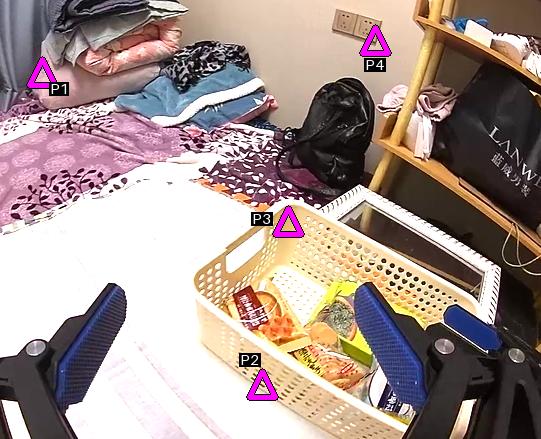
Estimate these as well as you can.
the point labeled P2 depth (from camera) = 0.255 m
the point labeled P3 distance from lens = 0.370 m
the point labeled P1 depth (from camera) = 0.834 m
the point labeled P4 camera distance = 0.780 m
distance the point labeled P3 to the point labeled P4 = 0.784 m
